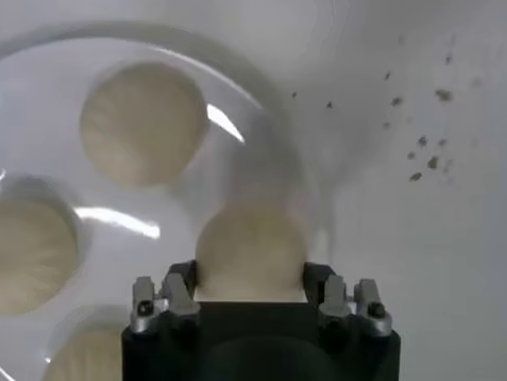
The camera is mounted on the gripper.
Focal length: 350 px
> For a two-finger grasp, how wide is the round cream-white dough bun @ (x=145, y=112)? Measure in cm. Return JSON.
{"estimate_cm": 10.1}
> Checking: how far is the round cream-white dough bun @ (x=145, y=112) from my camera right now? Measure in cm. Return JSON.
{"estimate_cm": 26.6}
